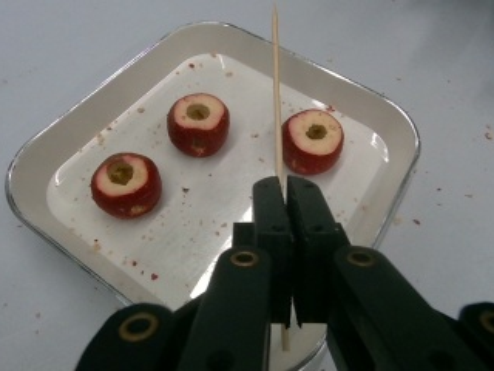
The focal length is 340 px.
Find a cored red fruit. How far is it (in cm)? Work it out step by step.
Pixel: (196, 125)
Edge pixels: (198, 93), (198, 156)
Size in the image = 156 - 93 = 63 px
Physical size: about 3.1 cm
Distance from the camera = focal length * physical size / size in the image = 340 * 3.1 / 63 = 16.7 cm
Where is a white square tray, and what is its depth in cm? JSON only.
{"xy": [386, 125], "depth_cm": 17.7}
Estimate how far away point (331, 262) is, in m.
0.07
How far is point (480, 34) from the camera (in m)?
0.24
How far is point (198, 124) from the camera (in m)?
0.15
